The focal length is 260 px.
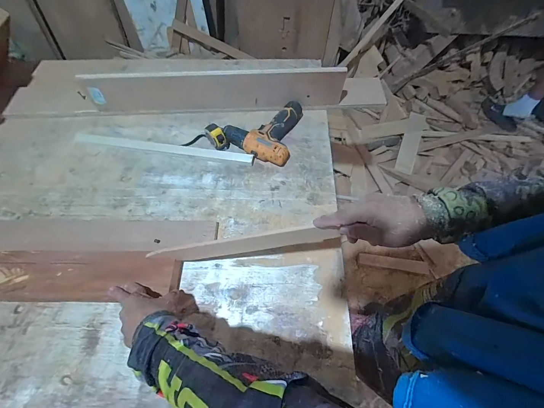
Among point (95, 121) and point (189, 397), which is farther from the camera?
point (95, 121)

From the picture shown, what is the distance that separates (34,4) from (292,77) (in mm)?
1774

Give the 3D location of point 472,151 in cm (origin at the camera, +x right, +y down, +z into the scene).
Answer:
(127.3, -33.5, 163.7)

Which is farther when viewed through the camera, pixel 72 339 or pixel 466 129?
pixel 466 129

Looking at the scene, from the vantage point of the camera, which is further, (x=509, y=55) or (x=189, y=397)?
(x=509, y=55)

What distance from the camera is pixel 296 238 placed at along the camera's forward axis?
437 mm

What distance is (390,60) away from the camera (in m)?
1.646

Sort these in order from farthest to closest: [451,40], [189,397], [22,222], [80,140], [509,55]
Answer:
[509,55] → [451,40] → [80,140] → [22,222] → [189,397]

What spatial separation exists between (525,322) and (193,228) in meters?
0.538

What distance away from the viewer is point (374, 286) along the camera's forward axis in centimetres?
127.4

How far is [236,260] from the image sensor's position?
1.872 ft

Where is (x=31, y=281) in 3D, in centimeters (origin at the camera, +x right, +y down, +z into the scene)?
(-47.3, 15.3, 50.8)

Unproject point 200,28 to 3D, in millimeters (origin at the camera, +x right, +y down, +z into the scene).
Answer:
(-418, -1029, 1510)

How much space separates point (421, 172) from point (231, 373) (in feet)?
5.456

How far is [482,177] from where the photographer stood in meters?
1.606

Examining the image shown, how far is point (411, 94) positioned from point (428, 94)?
127 millimetres

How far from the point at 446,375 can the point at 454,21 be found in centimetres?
177.3

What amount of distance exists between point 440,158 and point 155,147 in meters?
1.657

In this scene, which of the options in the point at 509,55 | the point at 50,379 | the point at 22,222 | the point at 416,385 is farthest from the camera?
the point at 509,55

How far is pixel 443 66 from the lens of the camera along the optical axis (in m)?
1.610

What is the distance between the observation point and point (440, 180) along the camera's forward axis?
5.167 ft

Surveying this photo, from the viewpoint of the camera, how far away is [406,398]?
8.58 inches

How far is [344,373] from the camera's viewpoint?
0.475 meters
